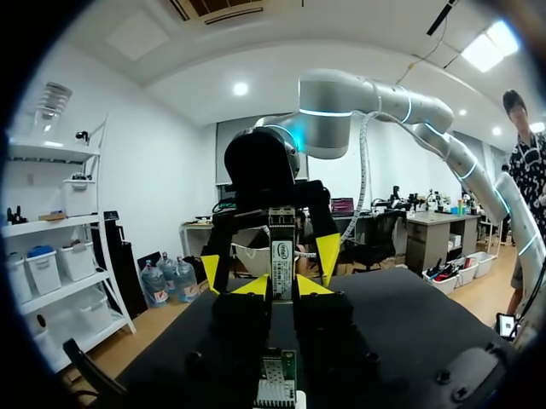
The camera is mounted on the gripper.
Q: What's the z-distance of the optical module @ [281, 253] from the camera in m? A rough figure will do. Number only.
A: 0.1
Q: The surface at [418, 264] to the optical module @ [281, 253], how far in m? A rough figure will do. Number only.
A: 2.0
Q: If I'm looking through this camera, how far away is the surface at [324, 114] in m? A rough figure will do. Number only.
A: 0.3
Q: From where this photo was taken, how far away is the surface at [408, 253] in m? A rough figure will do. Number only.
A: 1.6
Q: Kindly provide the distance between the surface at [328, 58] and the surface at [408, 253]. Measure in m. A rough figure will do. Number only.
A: 2.3
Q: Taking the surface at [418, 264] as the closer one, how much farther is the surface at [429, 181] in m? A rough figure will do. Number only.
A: 1.0
